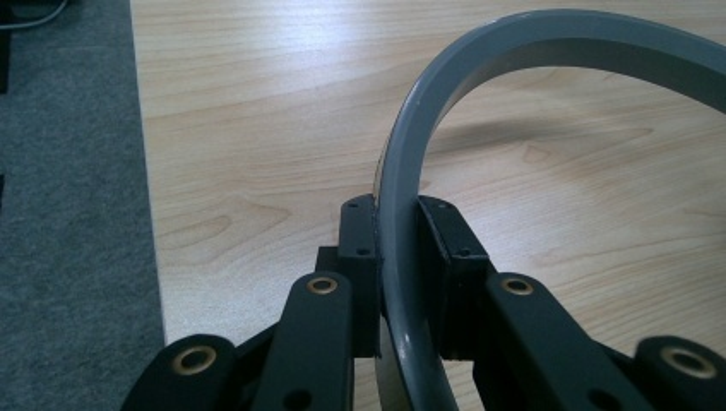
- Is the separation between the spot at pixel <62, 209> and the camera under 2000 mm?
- yes
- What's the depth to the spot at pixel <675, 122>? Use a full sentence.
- The distance between the lens and the spot at pixel <675, 122> is 25.9 cm.
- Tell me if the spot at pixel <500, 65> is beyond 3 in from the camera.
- yes
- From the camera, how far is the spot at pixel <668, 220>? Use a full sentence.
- From the viewpoint of this photo, the spot at pixel <668, 220> is 21.3 cm away.
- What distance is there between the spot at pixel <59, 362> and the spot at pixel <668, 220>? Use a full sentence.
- As the crow flies, the spot at pixel <59, 362> to the spot at pixel <668, 220> is 89.8 cm.
